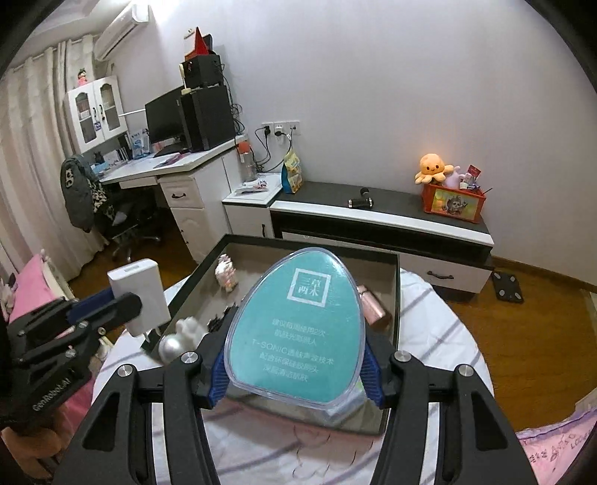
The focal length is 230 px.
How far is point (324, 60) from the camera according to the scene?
0.87 m

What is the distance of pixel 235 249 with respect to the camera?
0.39 metres

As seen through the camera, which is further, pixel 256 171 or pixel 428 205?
pixel 256 171

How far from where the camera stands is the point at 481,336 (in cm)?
84.9

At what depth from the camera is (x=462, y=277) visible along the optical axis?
0.95m

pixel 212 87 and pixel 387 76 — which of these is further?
pixel 212 87

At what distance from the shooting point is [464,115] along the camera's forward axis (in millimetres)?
769

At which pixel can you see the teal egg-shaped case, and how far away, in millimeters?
(295,328), 86 millimeters

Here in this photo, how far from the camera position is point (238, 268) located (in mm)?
387

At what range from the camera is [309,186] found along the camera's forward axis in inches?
52.98

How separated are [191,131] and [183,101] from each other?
19.4 centimetres

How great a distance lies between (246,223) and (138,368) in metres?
1.13

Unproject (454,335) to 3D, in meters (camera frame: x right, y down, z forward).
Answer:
(0.215, 0.107, 0.240)

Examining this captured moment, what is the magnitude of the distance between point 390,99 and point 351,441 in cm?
130.9

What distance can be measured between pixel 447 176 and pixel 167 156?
5.518 feet

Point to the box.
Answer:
(394, 299)

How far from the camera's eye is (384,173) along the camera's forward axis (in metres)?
1.19

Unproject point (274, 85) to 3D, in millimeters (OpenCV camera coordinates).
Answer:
(-116, -983, 1062)

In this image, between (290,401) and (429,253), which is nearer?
(290,401)
